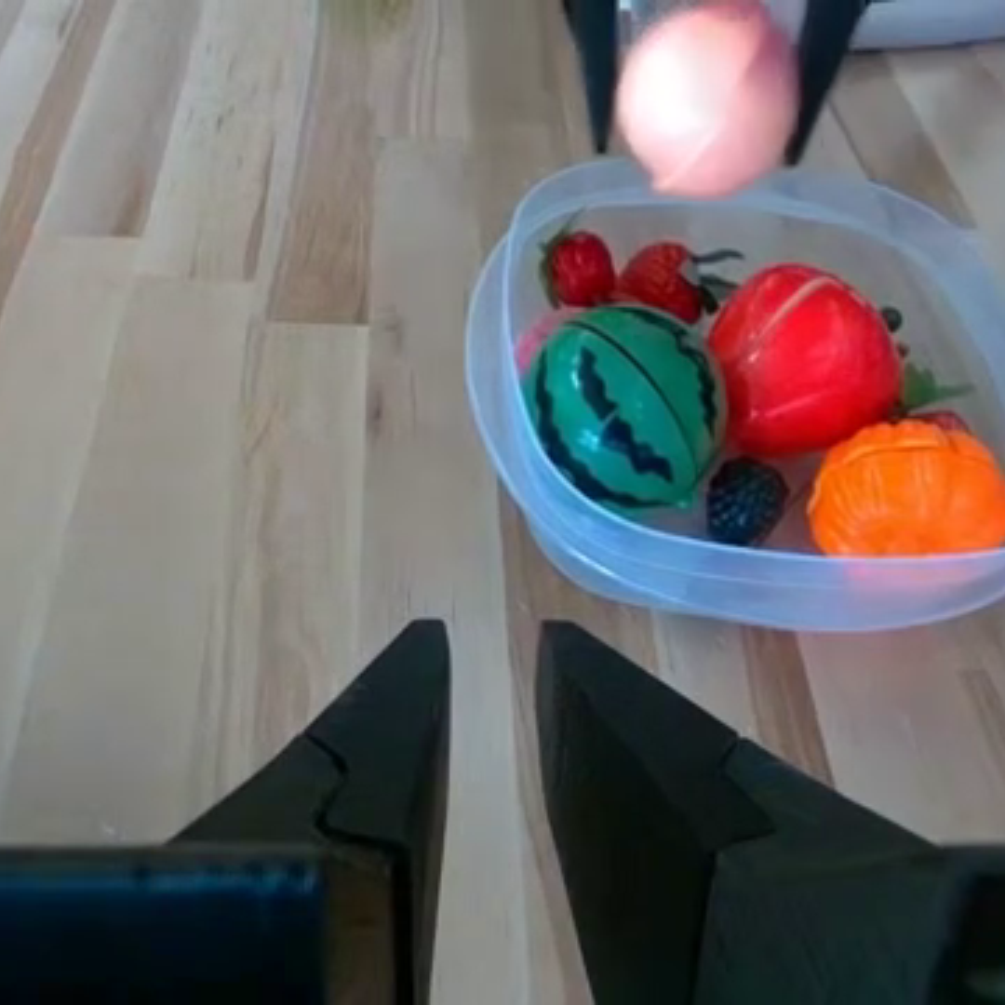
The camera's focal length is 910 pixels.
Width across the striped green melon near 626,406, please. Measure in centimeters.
Around 4.9 cm, I'd say.
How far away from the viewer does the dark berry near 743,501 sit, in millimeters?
Around 264 mm.
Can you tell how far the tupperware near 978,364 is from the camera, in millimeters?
Maybe 339 mm.
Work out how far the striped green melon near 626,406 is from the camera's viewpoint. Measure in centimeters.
It's about 23.4 cm away.
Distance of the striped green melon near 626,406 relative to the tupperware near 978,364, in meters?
Somewhere around 0.191 m.
